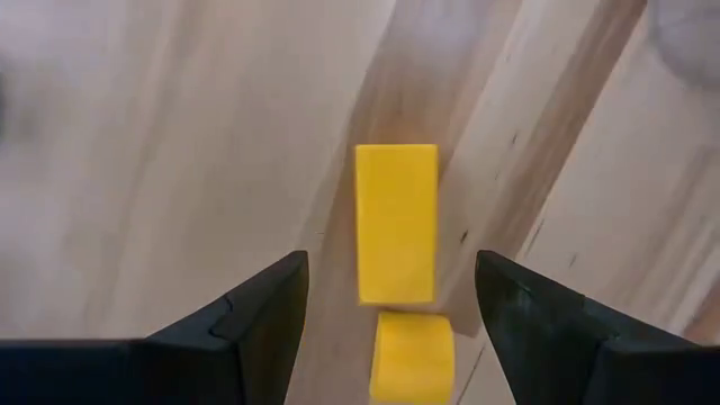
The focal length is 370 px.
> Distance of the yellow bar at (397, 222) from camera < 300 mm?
Yes
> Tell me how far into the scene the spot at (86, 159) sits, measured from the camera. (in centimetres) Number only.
14.3
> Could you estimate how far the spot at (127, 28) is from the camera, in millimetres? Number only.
135
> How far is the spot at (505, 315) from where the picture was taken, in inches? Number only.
3.5
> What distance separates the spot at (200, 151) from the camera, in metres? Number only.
0.144
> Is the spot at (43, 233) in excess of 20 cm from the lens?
No
